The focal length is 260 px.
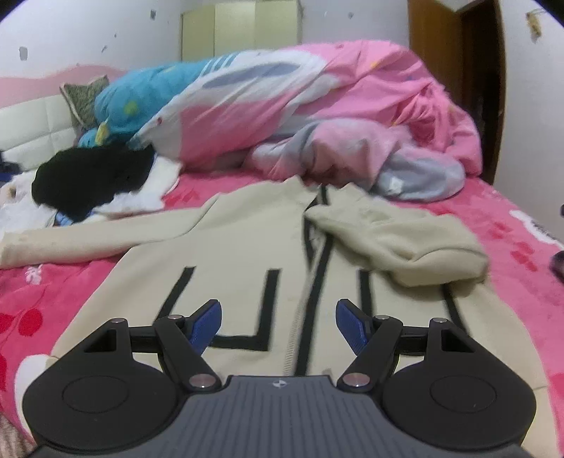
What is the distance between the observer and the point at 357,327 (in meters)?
0.095

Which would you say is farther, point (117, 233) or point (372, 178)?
point (372, 178)

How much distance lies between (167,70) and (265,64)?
32.9cm

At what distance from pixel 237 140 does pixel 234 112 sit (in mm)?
77

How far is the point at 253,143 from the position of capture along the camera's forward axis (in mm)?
659

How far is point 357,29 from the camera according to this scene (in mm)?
1733

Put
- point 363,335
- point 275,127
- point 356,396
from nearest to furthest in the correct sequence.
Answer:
point 356,396
point 363,335
point 275,127

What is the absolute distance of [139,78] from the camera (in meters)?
0.626

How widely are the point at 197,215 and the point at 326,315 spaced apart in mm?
280

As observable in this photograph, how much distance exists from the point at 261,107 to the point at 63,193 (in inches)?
20.22

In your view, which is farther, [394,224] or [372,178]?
[372,178]

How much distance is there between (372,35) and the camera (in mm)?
1728

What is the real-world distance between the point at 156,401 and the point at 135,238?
34.3cm

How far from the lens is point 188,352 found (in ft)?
0.221

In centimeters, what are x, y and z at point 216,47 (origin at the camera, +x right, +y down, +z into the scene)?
(-50.4, -157.6, 165.9)

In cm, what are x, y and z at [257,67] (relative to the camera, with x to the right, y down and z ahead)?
(-5.6, -45.5, 57.8)

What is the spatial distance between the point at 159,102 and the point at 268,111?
0.335m

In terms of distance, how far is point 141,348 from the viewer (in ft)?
0.248

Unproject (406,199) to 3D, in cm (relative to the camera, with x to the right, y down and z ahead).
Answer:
(27.8, -9.3, 52.6)

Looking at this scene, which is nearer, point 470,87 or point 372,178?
point 372,178

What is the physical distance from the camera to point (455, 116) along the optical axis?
73.3cm

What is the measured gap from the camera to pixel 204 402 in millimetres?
49

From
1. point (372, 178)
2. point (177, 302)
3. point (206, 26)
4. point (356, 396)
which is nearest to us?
point (356, 396)
